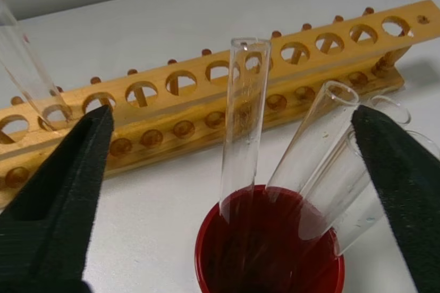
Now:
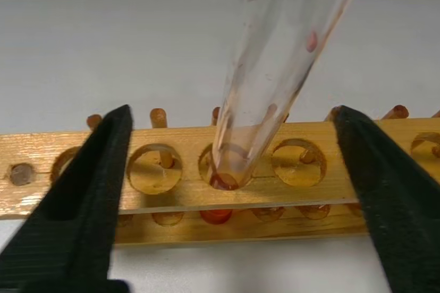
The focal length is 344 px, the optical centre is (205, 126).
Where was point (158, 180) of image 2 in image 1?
[18, 137]
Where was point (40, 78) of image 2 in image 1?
out of view
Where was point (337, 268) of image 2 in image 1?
[175, 176]
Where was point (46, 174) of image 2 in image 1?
out of view
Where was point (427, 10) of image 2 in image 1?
out of view
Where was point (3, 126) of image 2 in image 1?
out of view
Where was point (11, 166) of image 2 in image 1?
out of view
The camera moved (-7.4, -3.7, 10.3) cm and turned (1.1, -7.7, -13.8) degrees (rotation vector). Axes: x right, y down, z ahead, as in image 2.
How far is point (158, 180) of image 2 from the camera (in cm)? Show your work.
Match in image 1: (18, 137)
Lens distortion: small
With the camera's turn undone = (18, 137) rotated by (-1.1, 7.7, 13.8) degrees = (76, 106)
Parallax in x = 76 - 158 = -82 px
Pixels from centre = 76 - 205 = -129 px
Depth = (focal length * move right - pixels from centre * move ahead) / parallax = (344 * (-7.4) - (-129) * 10.3) / (-82) = (-2545.6 - (-1328.7)) / (-82) = -1216.9 / (-82) = 14.8 cm
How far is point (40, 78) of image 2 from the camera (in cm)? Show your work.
Match in image 1: out of view, so can't triangulate
Depth ≈ 27.0 cm
